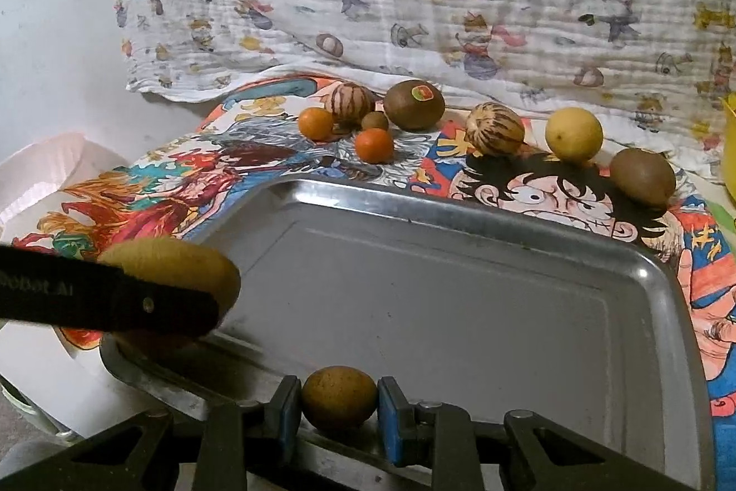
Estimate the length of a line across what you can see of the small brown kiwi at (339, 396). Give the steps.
Physical size ≈ 2.3 cm
Edge pixels: (339, 366), (339, 433)
Apparent size = 433 - 366 = 67 px
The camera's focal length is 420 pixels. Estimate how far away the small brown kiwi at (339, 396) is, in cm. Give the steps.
Distance from the camera = focal length · physical size / apparent size = 420 · 2.3 / 67 = 14.4 cm
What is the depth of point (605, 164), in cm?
33.9
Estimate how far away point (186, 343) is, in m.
0.17
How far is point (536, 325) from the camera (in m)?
0.20
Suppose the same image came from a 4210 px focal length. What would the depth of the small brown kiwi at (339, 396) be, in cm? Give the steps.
Distance from the camera = focal length · physical size / apparent size = 4210 · 2.3 / 67 = 144.5 cm
